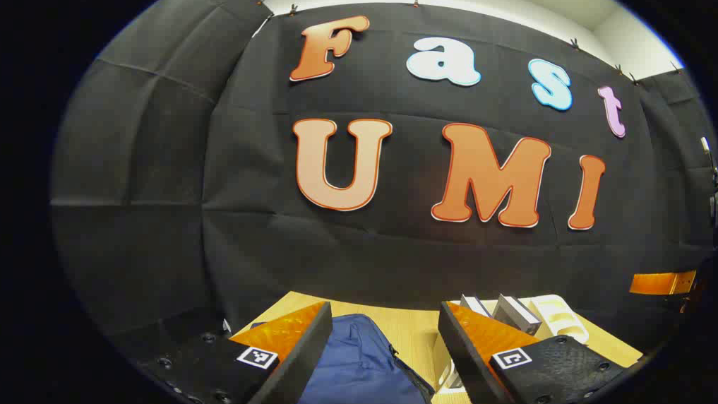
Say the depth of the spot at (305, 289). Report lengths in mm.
810 millimeters
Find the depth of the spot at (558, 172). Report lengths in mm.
496 millimeters
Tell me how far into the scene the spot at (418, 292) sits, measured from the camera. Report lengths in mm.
711 millimeters
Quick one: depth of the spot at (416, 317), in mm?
664 millimeters
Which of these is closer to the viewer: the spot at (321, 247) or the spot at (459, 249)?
the spot at (459, 249)
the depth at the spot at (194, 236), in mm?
659 millimeters
